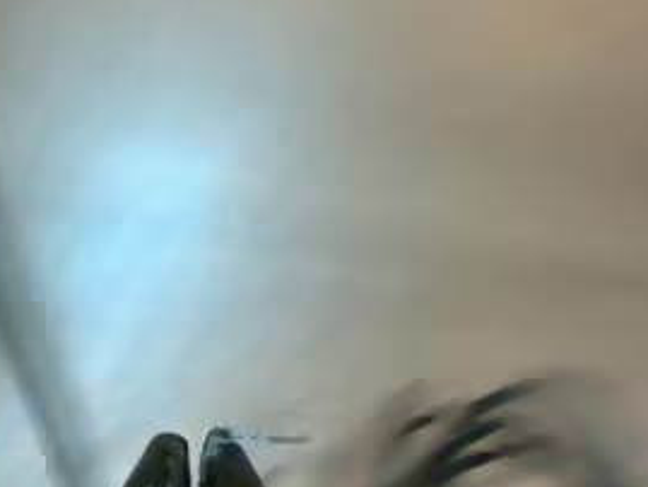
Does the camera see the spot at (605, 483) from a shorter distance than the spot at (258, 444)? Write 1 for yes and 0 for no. 0
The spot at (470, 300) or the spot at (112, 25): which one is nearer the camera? The spot at (112, 25).
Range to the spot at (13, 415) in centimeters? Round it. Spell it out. Twenty-seven centimetres.
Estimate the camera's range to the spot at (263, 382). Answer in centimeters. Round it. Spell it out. Thirty-one centimetres.
